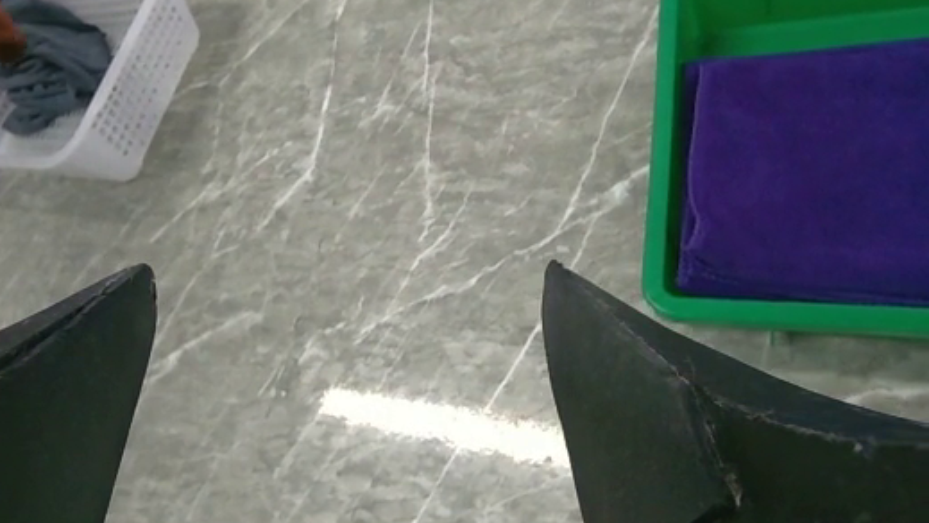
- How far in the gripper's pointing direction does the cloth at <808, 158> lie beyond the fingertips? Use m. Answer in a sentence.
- Along where the gripper points, the separation between its tips and the cloth at <808, 158> is 0.180 metres.
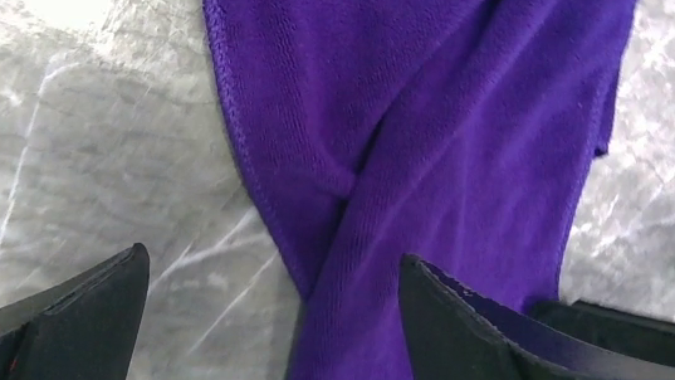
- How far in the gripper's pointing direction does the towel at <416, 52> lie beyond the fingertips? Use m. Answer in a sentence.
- Along where the gripper points, the separation between its tips and the towel at <416, 52> is 0.071 metres.
